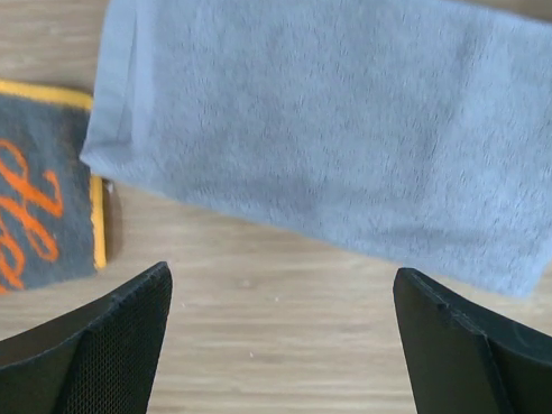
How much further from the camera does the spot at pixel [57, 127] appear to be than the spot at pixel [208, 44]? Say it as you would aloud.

Thirty-four millimetres

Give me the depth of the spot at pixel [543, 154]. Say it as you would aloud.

Two hundred twelve millimetres

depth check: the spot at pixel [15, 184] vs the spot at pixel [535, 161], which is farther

The spot at pixel [15, 184]

